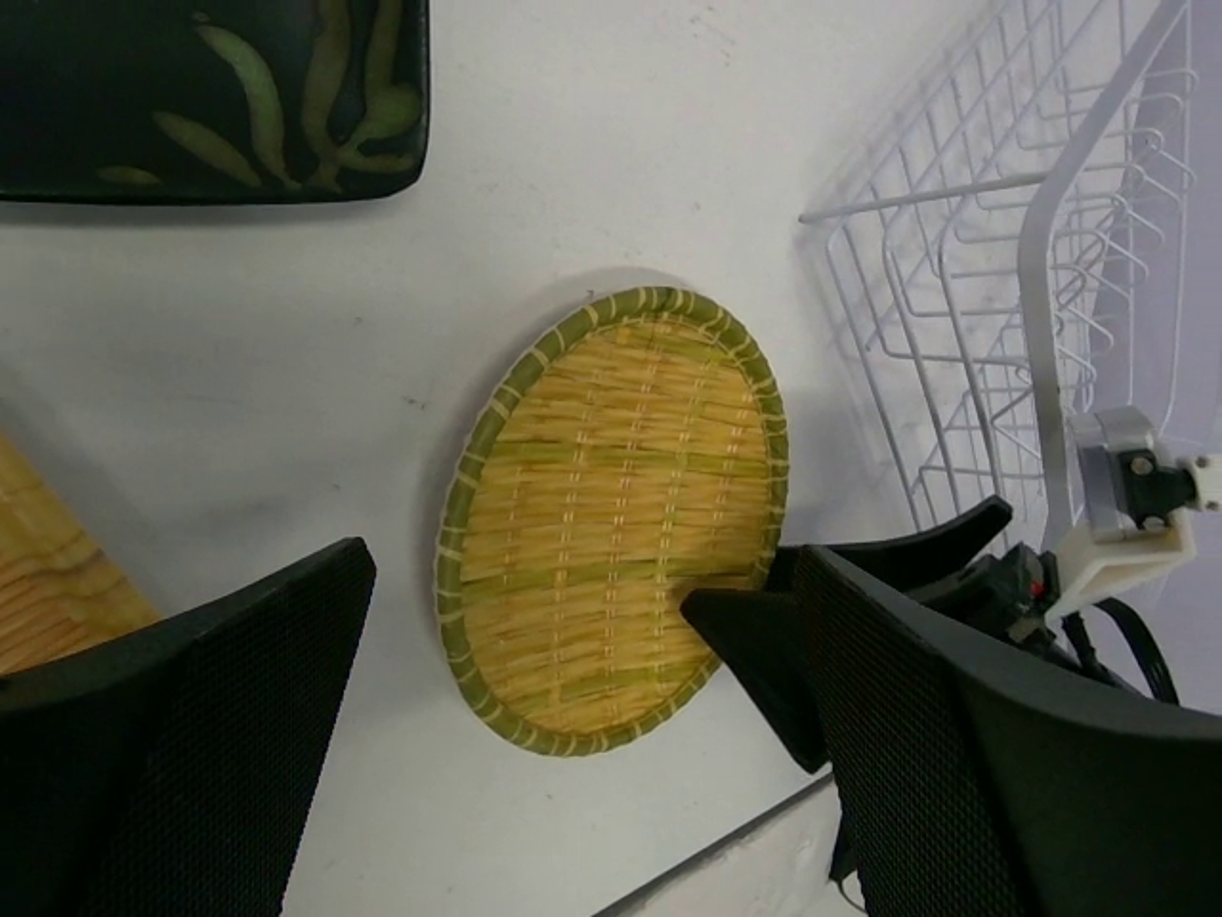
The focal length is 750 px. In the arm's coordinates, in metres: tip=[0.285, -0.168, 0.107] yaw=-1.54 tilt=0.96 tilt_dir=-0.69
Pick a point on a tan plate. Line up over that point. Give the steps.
Tan plate: at (621, 478)
Going straight down, the gripper lands at: (363, 469)
Gap right in the image ≈ 0.096 m
Gap up in the image ≈ -0.015 m
Image right, in the arm's axes = (cos(yaw), sin(yaw)) = (cos(-1.54), sin(-1.54)) = (0.031, -1.000)
Image up, in the arm's axes = (-sin(yaw), cos(yaw)) = (1.000, 0.031)
Move = gap right × image right + gap up × image up = 0.096 × (0.031, -1.000) + (-0.015) × (1.000, 0.031) = (-0.012, -0.096) m
Goal = tip + move = (0.285, -0.168) + (-0.012, -0.096) = (0.273, -0.264) m
Length of the move = √((-0.012)² + (-0.096)²) = 0.097 m
Lined up to begin with (within 0.02 m)? 0.097 ≥ 0.02, so no
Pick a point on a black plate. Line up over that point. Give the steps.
Black plate: at (134, 100)
Going straight down, the gripper lands at: (363, 469)
Gap right in the image ≈ -0.053 m
Gap up in the image ≈ 0.089 m
Image right, in the arm's axes = (cos(yaw), sin(yaw)) = (cos(-1.54), sin(-1.54)) = (0.031, -1.000)
Image up, in the arm's axes = (-sin(yaw), cos(yaw)) = (1.000, 0.031)
Move = gap right × image right + gap up × image up = -0.053 × (0.031, -1.000) + 0.089 × (1.000, 0.031) = (0.087, 0.056) m
Goal = tip + move = (0.285, -0.168) + (0.087, 0.056) = (0.372, -0.112) m
Length of the move = √(0.087² + 0.056²) = 0.103 m
Lined up to begin with (within 0.02 m)? 0.103 ≥ 0.02, so no
